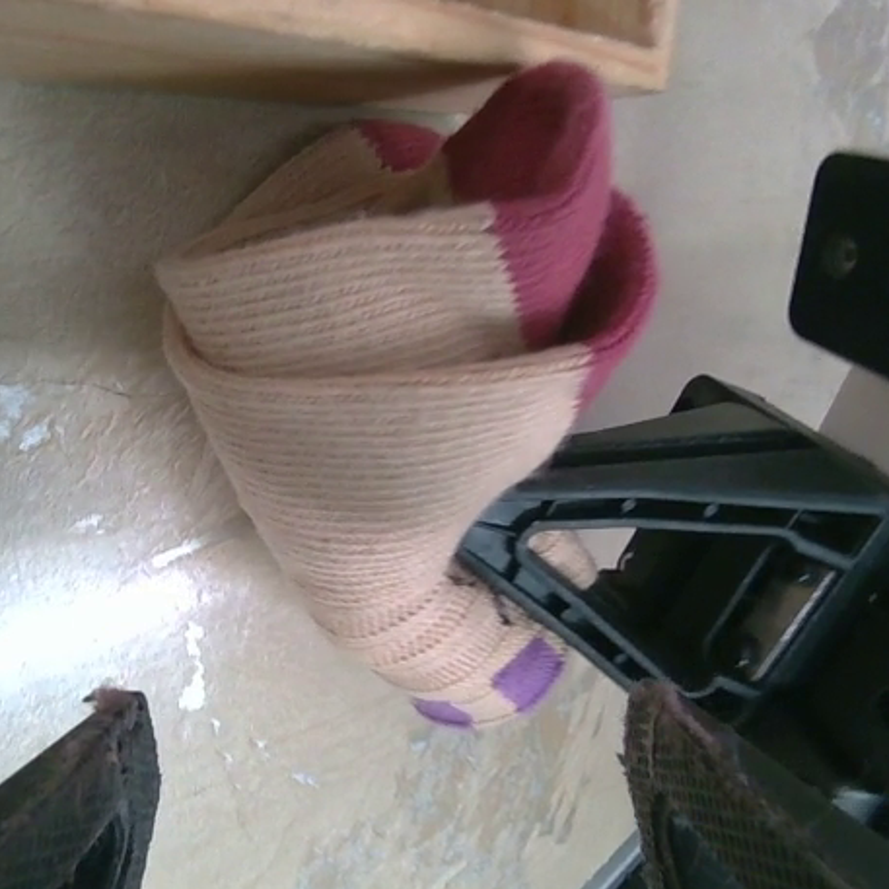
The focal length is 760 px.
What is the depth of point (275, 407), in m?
0.102
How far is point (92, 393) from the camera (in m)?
0.123
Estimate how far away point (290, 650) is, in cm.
16.6
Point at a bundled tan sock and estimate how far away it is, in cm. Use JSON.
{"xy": [399, 321], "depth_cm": 9.6}
